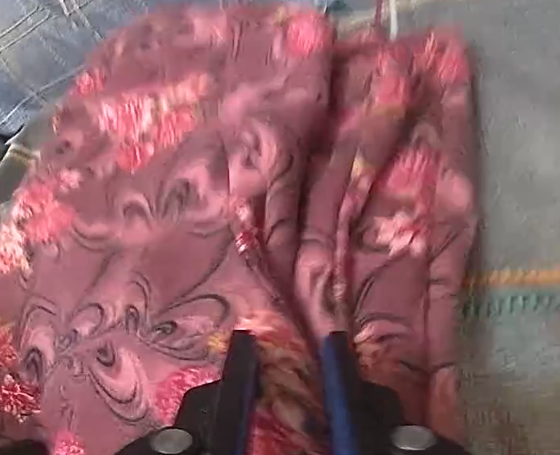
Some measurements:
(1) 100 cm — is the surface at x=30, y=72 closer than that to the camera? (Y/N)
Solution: Y
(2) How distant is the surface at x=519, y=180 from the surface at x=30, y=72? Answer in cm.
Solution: around 55.7 cm
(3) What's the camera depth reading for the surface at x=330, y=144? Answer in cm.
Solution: around 17.8 cm
